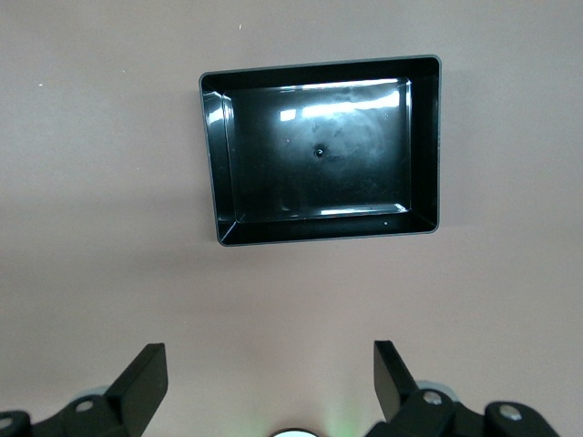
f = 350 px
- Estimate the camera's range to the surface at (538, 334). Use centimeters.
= 64.9
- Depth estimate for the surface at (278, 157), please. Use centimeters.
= 58.8
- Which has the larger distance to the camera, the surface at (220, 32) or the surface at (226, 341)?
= surface at (226, 341)
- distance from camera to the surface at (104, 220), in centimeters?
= 61.7
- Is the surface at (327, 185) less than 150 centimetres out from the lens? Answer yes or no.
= yes
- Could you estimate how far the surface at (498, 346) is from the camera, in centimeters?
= 65.6
